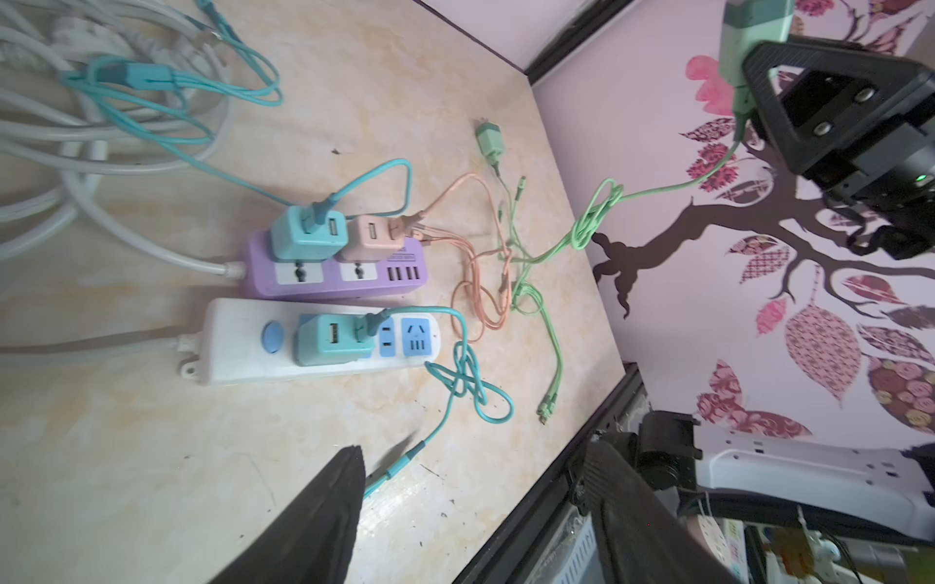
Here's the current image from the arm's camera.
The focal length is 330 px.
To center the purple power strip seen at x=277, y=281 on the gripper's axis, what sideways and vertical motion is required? left by 141 mm, down by 22 mm
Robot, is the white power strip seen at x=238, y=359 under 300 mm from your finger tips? yes
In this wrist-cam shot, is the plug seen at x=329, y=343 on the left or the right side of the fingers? left
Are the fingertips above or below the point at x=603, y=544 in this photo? above
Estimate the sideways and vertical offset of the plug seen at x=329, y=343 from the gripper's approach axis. left by 90 mm, down by 42 mm
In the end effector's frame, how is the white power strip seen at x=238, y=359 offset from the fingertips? left by 150 mm, down by 51 mm, forward by 107 mm
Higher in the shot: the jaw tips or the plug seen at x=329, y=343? the plug seen at x=329, y=343
